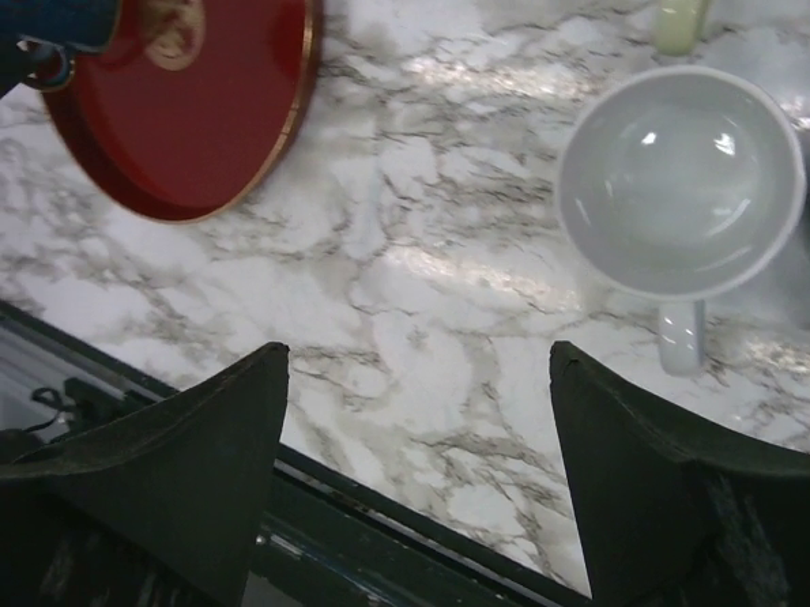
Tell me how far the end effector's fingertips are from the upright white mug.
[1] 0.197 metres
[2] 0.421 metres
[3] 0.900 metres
1
